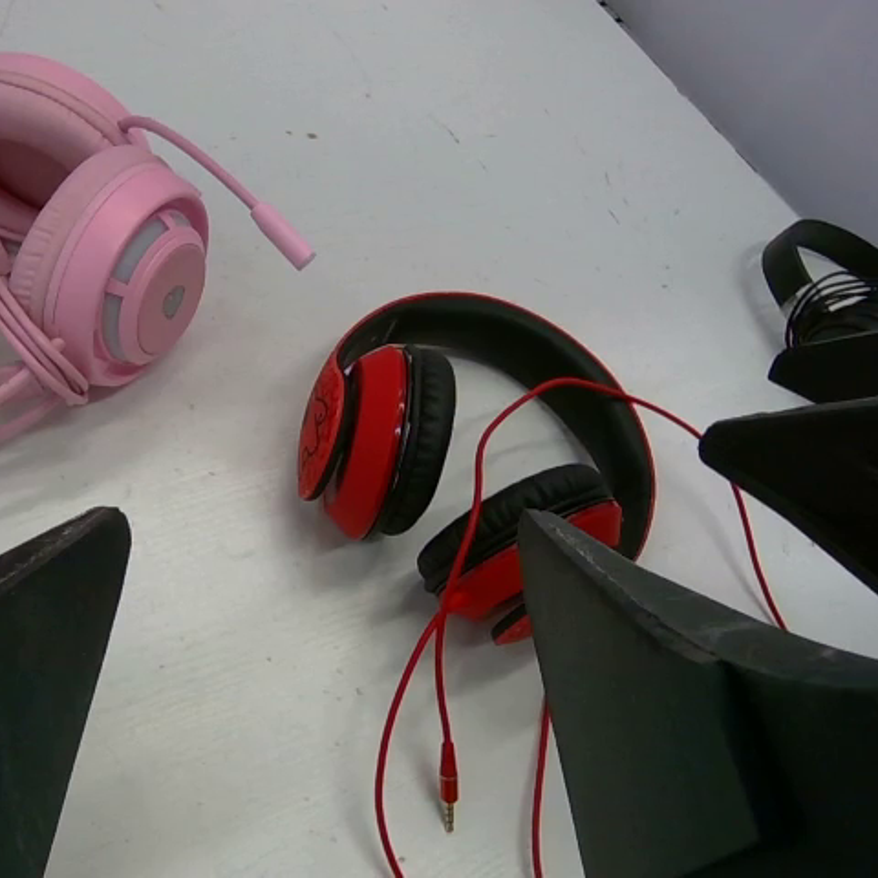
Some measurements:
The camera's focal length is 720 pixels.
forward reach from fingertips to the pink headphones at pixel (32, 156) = 221 mm.
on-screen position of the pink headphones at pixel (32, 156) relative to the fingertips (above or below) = Above.
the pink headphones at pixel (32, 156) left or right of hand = Left.
